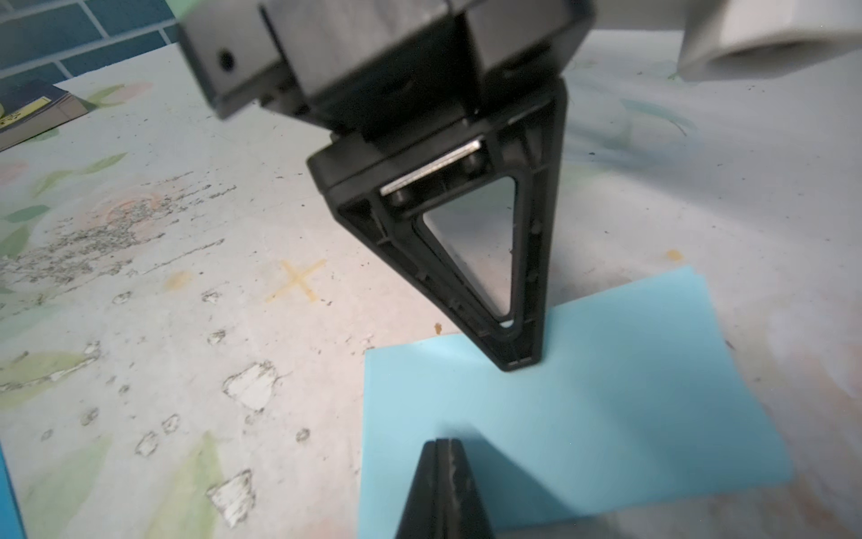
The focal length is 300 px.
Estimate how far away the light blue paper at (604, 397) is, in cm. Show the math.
True size ~ 13.5 cm
Edges: (362, 440), (737, 374)
Size in the image = sqrt((737 - 362)**2 + (440 - 374)**2) = 381 px
Depth = focal length * true size / size in the image = 300 * 13.5 / 381 = 10.6 cm
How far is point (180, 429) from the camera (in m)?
0.113
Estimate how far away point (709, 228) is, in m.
0.148
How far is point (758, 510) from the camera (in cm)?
8.7
